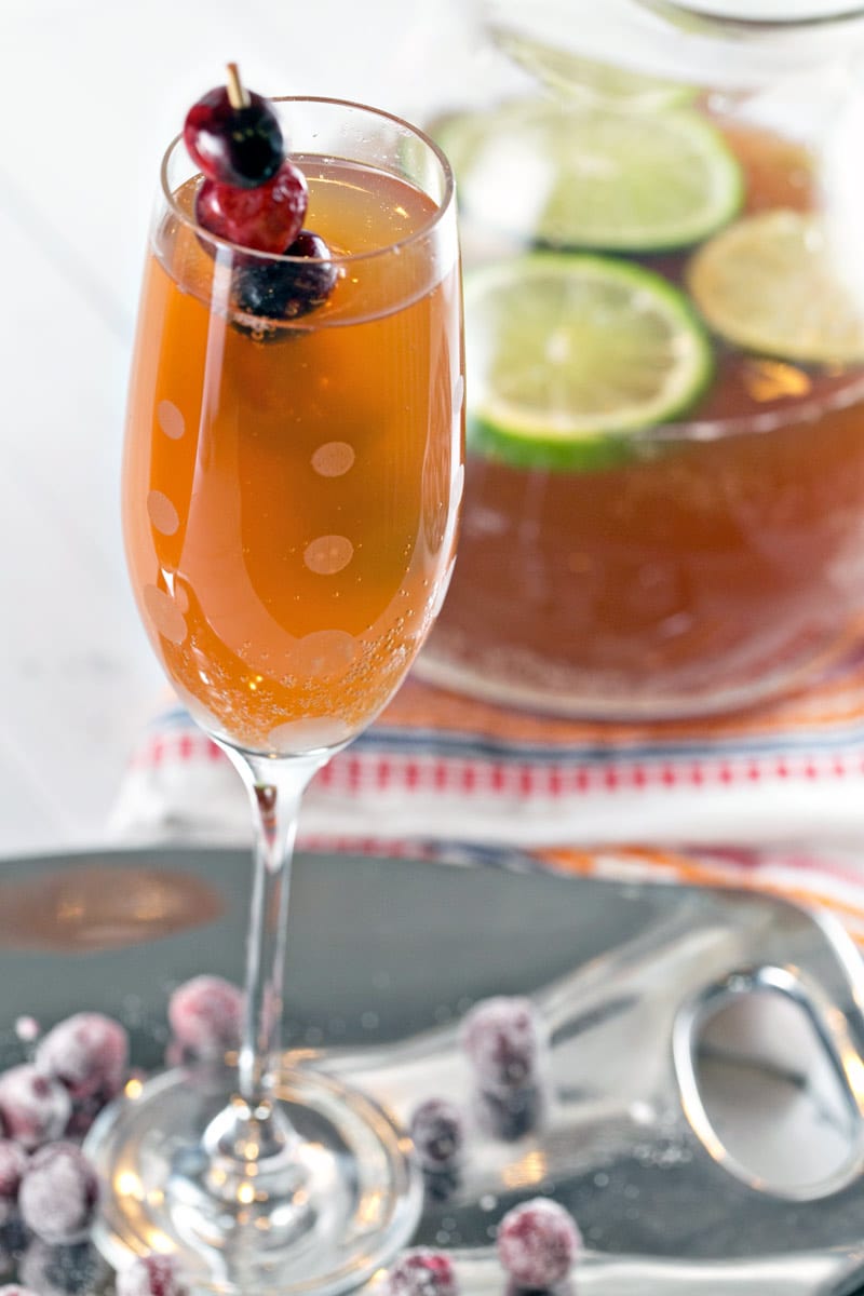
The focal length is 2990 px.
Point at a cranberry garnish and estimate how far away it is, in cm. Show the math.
Pixel: (234, 135)
Endpoints: (212, 90), (259, 183)
Size in pixels = sqrt((259 - 212)**2 + (183 - 90)**2) = 104 px
True size ~ 1.6 cm
Depth = focal length * true size / size in pixels = 2990 * 1.6 / 104 = 46.0 cm
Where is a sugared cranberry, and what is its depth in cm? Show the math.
Pixel: (255, 210)
Endpoints: (196, 216), (307, 203)
Size in pixels = sqrt((307 - 196)**2 + (216 - 203)**2) = 112 px
True size ~ 1.7 cm
Depth = focal length * true size / size in pixels = 2990 * 1.7 / 112 = 45.4 cm
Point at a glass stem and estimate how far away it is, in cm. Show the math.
Pixel: (265, 958)
Endpoints: (248, 1160), (280, 759)
Size in pixels = sqrt((280 - 248)**2 + (1160 - 759)**2) = 402 px
True size ~ 7.6 cm
Depth = focal length * true size / size in pixels = 2990 * 7.6 / 402 = 56.5 cm
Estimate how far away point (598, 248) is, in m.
0.658
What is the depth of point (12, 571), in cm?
78.3
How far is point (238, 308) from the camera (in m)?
0.464
